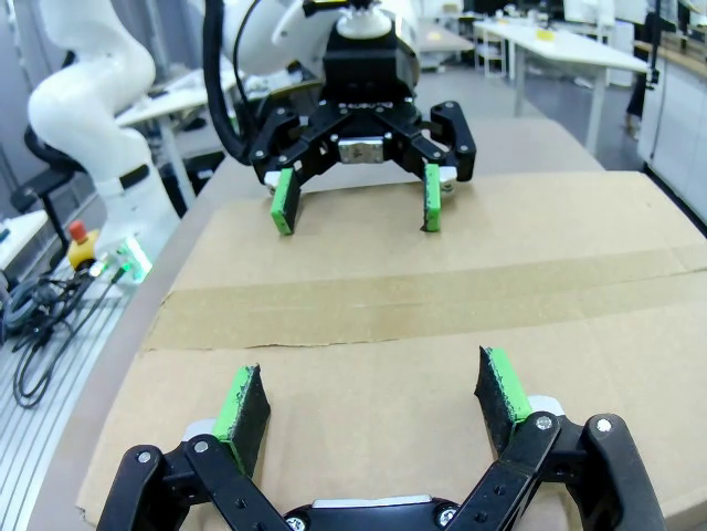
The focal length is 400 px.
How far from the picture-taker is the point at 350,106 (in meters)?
0.269

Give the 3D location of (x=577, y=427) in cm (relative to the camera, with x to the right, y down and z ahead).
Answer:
(6.0, 4.1, 9.1)

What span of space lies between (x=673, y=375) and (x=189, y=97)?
5.664 ft

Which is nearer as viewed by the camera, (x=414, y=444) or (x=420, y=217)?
(x=414, y=444)

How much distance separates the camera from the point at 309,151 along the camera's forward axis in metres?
0.261

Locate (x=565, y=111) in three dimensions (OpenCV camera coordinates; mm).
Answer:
(1844, -1434, 2970)

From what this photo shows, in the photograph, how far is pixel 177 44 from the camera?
3.735 meters

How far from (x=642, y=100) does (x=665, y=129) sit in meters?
1.040

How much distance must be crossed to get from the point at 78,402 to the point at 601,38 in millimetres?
5240

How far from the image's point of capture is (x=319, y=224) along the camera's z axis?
255 mm

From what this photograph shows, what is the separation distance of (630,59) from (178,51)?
4.378m

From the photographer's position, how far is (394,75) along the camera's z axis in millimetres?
241

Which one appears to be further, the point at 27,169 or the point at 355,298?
the point at 27,169

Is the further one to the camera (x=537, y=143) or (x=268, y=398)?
(x=537, y=143)

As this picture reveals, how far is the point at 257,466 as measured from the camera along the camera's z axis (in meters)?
0.132

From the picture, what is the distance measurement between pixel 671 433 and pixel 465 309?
10.8 cm

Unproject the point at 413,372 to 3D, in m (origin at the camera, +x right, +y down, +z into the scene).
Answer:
(0.024, 0.039, 0.157)

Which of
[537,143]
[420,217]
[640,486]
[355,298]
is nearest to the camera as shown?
[640,486]

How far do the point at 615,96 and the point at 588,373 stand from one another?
15.272ft

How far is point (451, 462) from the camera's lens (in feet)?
0.405

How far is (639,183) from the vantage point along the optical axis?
0.811 feet

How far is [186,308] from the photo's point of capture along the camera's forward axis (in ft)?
0.675

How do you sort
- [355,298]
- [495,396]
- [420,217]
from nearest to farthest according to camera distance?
[495,396], [355,298], [420,217]
